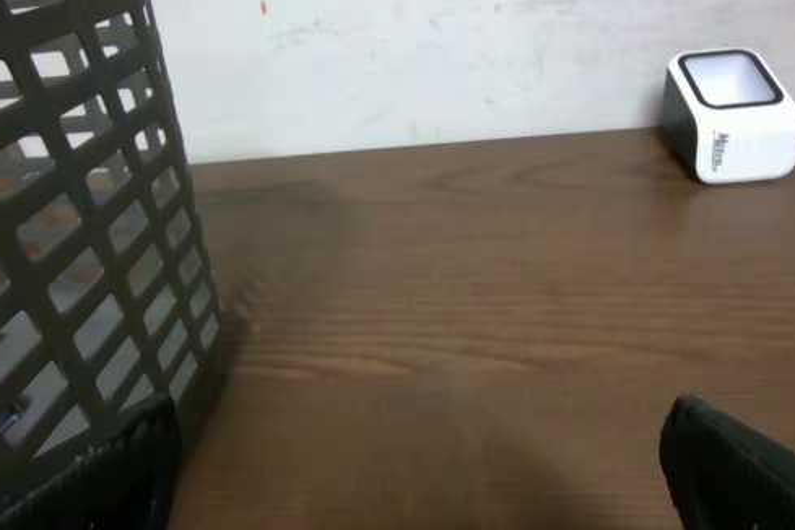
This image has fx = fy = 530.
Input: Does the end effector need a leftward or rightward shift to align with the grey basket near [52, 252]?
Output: Left
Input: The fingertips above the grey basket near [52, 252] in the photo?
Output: No
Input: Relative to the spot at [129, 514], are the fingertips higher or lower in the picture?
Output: Higher
